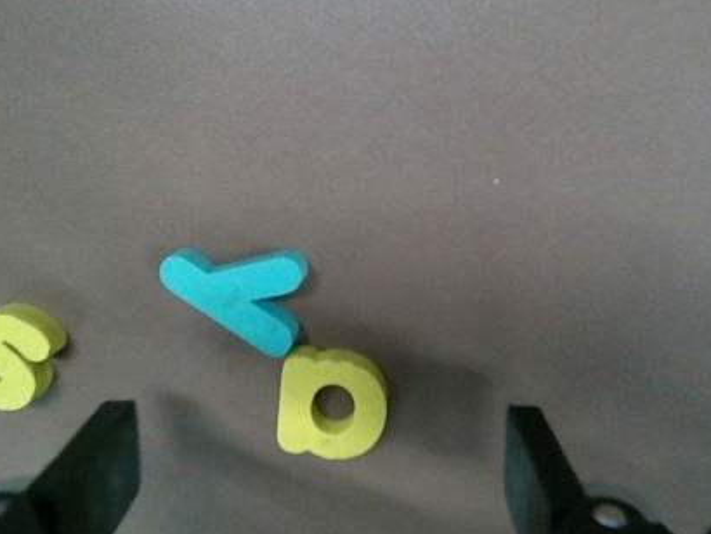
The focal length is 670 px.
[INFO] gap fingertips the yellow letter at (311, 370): 1.9 cm.
